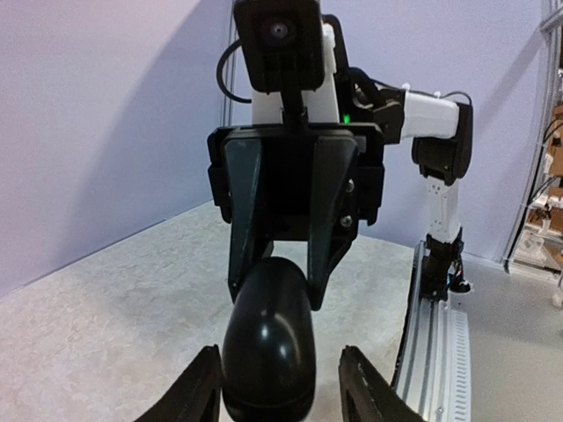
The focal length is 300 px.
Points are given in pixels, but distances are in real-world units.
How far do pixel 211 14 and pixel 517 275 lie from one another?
126.4 cm

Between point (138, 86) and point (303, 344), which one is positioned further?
point (138, 86)

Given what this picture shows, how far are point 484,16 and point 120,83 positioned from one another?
990mm

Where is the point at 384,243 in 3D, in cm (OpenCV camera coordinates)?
(31.3, 10.7, 84.6)

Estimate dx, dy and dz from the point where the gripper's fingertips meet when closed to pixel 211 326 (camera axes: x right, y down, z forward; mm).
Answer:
(-117, 156, 392)

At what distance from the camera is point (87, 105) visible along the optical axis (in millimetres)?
565

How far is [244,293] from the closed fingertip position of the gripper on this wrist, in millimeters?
29

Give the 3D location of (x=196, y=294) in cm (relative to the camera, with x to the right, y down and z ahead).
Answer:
(-16.3, 17.3, 56.2)

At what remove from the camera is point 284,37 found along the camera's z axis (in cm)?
11.1

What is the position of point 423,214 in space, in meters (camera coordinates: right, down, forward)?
(0.441, 0.024, 0.841)

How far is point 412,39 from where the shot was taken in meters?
0.70

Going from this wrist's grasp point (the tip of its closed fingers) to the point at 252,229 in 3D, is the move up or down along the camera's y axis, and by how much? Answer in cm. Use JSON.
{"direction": "up", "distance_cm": 4.3}

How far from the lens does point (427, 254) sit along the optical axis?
0.78 metres

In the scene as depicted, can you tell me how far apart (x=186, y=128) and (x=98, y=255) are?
469 mm

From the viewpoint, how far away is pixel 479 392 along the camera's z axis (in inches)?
13.53

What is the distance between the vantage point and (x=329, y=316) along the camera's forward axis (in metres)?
0.53

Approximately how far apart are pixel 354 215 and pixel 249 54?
0.10m

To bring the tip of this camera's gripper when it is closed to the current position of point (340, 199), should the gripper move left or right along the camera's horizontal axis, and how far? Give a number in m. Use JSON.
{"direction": "right", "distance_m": 0.026}

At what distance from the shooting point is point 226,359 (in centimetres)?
6.7

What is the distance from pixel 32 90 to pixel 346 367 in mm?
687

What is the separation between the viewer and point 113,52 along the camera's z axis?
581mm

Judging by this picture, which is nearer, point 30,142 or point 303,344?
point 303,344

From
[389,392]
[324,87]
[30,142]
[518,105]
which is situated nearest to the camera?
[389,392]

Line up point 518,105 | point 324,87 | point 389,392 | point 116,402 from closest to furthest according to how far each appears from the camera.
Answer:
point 389,392 < point 324,87 < point 116,402 < point 518,105

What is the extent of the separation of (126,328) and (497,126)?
3.279 ft

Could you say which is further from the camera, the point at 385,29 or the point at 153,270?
the point at 385,29

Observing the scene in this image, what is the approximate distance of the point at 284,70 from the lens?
4.91 inches
